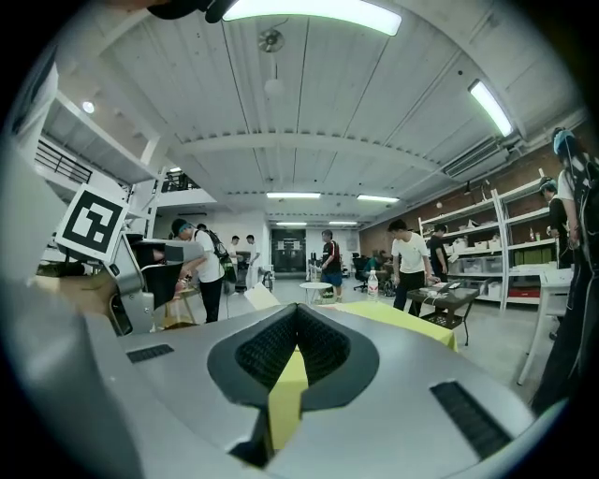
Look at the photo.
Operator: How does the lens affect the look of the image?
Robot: Fisheye distortion with dark corners
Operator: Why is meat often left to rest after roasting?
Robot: So it keeps its juices
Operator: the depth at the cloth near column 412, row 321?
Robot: 0.51 m.
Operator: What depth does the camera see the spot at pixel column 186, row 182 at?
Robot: 4.03 m.
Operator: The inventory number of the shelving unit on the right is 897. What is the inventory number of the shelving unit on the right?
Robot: 897
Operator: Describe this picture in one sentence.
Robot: A wide-angle view over a grey gripper shows a bright workshop-like room with several people standing around, tables, and shelves along the right side.
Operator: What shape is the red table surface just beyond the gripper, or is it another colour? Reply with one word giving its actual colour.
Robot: Yellow
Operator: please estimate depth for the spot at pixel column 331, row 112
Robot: 1.48 m.
